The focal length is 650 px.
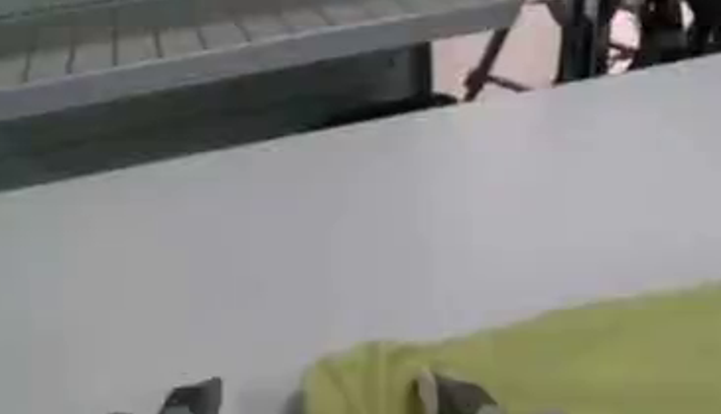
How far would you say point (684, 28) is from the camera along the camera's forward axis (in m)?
1.24

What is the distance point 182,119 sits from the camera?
1.16 metres

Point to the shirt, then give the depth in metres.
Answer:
(678, 381), 0.225 metres

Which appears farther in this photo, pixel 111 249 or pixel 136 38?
pixel 136 38

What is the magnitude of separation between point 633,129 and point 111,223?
30.6 cm

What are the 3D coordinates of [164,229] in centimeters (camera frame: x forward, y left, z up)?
(33.1, 10.3, -1.2)

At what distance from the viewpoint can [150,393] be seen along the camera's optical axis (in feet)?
0.75

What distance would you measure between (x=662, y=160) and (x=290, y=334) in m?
0.23

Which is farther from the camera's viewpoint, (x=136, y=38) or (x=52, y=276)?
(x=136, y=38)

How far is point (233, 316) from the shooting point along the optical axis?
0.27 metres

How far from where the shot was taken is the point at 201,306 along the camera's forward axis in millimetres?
273

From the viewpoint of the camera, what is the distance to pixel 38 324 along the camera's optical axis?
266 mm

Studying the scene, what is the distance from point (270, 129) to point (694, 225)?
982 millimetres

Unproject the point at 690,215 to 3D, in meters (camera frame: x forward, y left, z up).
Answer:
(0.321, -0.152, -0.005)

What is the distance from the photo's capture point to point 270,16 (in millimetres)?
939

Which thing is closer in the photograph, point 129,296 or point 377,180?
point 129,296

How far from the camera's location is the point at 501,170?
37.0cm

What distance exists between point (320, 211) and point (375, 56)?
0.95m
